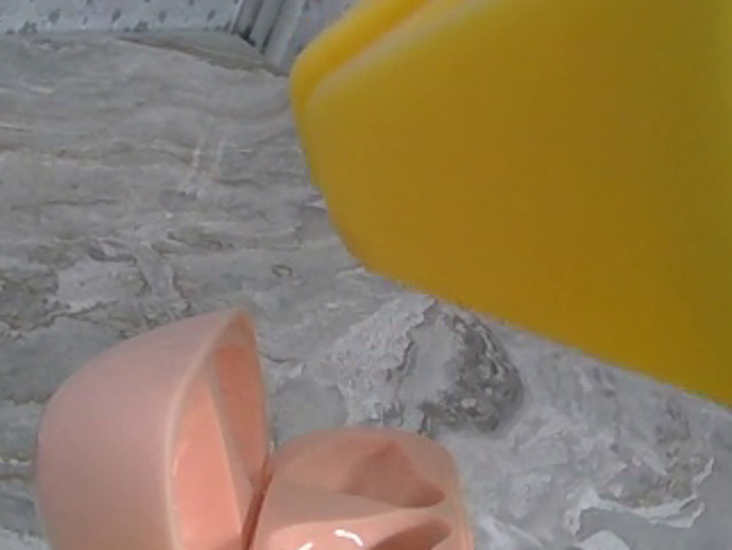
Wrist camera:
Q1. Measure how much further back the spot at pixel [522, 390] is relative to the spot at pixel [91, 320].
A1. Around 11.9 centimeters, I think.

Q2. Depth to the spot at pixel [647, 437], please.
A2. It's 55.8 centimeters away.

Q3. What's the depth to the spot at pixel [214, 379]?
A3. It's 8.3 centimeters away.

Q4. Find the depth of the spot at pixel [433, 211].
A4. It's roughly 6.4 centimeters from the lens.

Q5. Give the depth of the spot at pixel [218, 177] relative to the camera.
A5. Roughly 58.2 centimeters.

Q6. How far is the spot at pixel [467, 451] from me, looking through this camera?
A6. It's 46.8 centimeters away.

